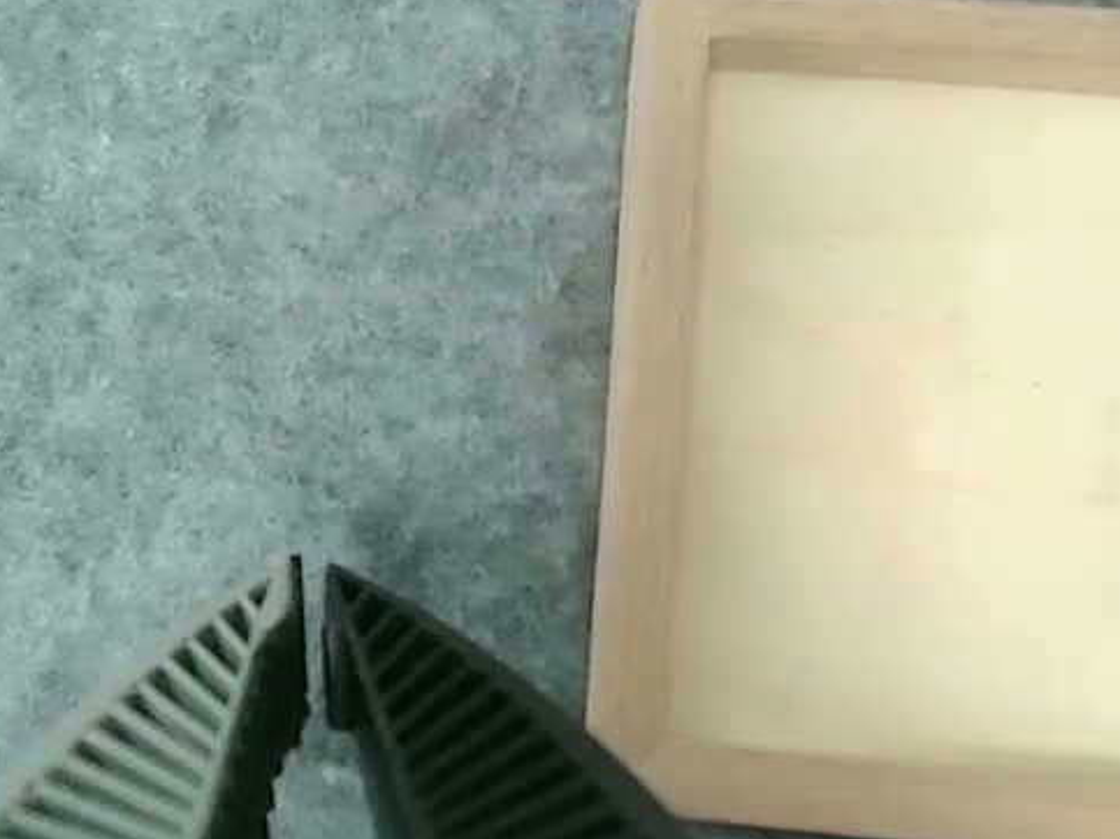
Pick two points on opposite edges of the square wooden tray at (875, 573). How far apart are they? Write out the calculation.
Physical size ≈ 12.2 cm
Opposite edges: (868, 832), (925, 0)
Apparent size = √((925 - 868)² + (832 - 0)²) = 834 px
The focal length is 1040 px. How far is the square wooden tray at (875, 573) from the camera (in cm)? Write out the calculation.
Distance from the camera = focal length × physical size / apparent size = 1040 × 12.2 / 834 = 15.2 cm
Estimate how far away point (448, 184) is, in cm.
16.5
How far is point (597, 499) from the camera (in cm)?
15.5
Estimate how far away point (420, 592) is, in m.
0.154
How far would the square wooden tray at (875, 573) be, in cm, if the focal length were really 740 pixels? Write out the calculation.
Distance from the camera = focal length × physical size / apparent size = 740 × 12.2 / 834 = 10.8 cm
